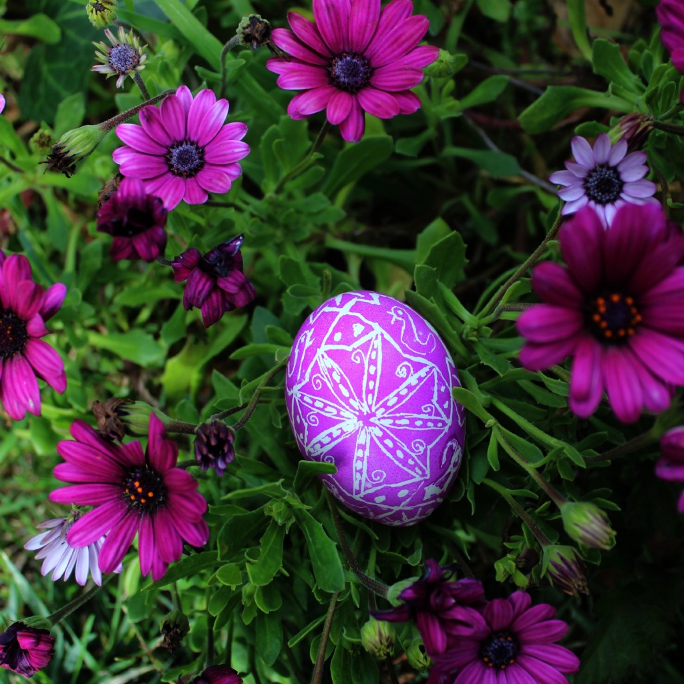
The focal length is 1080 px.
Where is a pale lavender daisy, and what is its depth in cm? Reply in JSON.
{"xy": [603, 178], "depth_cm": 27.9}
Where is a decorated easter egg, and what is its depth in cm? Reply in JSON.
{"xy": [375, 406], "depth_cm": 27.6}
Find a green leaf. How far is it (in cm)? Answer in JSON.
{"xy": [566, 106], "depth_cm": 33.8}
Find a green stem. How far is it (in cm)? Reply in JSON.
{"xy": [523, 266], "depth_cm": 27.6}
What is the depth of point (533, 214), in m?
0.398
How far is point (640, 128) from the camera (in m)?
0.268
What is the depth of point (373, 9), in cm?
28.5
